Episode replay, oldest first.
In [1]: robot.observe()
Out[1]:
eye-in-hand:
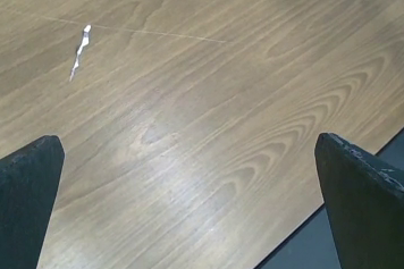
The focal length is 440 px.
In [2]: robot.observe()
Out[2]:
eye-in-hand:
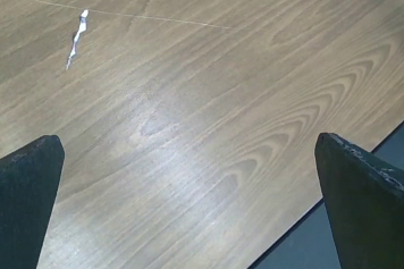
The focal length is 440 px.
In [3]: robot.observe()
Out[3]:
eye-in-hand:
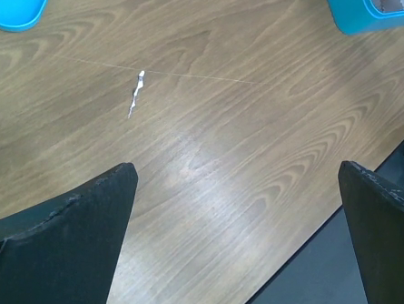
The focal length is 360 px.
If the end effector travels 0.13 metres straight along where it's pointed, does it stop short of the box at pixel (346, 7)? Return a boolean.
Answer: true
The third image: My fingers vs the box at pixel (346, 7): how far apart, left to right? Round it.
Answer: It comes to 0.14 metres to the right.
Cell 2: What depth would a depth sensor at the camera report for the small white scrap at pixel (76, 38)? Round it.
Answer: It's 0.33 metres away.
